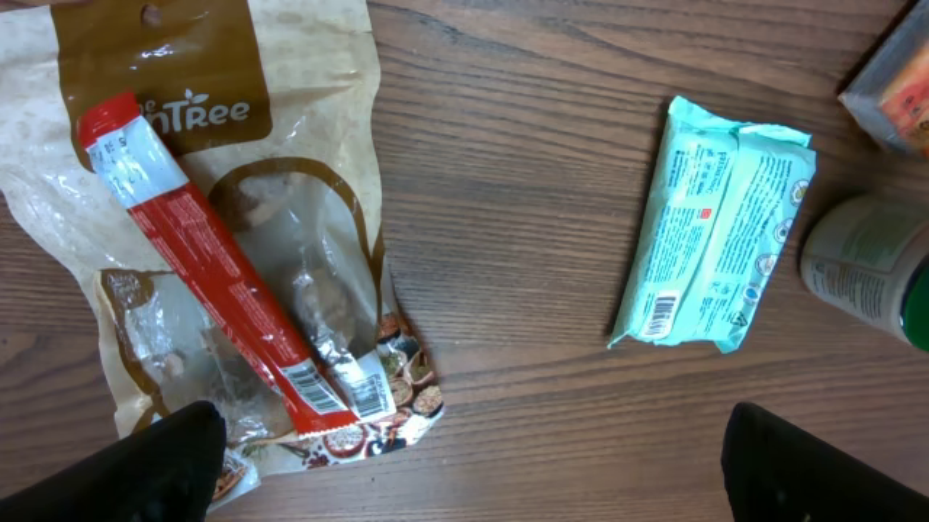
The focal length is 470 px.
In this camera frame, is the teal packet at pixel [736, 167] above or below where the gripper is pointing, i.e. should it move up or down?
up
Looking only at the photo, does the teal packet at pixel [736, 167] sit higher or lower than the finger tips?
higher
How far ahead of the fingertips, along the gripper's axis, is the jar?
136 millimeters
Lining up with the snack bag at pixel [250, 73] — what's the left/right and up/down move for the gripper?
81 millimeters to the left; 59 millimeters up
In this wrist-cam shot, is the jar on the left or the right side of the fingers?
right
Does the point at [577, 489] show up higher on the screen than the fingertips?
no
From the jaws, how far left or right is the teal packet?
126 millimeters to the right
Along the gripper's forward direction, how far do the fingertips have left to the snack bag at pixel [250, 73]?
120 millimeters
